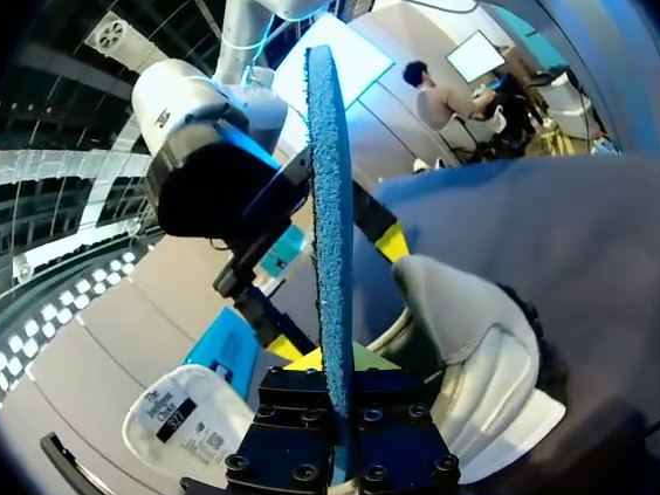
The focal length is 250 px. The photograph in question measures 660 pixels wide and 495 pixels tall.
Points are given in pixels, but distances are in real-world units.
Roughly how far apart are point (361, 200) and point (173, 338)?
252.3 cm

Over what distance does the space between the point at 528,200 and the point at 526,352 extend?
0.721 feet

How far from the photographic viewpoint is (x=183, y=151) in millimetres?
100

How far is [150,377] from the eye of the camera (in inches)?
59.39

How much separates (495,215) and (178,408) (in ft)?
1.129

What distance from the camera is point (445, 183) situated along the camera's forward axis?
43.3 centimetres

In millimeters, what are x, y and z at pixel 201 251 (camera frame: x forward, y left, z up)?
(2578, 1474, -38)

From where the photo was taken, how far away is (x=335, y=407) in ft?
0.223

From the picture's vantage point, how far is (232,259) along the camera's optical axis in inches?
7.03

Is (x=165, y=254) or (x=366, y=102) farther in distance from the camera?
(x=165, y=254)

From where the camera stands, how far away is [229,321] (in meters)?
0.629

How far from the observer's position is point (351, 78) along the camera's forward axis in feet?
4.736

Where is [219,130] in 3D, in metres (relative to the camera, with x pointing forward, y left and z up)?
(0.117, 0.062, 0.065)

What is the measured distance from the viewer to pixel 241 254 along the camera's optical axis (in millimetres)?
176

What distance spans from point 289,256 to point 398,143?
1278 mm

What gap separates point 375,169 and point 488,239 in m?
1.934

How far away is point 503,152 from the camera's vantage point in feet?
5.193

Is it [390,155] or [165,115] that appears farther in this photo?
[390,155]

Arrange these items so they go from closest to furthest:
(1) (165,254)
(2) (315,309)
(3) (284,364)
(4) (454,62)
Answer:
1. (3) (284,364)
2. (2) (315,309)
3. (4) (454,62)
4. (1) (165,254)

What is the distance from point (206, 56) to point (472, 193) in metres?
5.636

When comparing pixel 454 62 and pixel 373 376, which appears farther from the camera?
pixel 454 62

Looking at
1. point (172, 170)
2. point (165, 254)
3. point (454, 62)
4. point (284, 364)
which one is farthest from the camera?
point (165, 254)

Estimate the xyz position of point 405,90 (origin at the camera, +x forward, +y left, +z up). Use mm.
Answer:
(1592, -573, 1232)
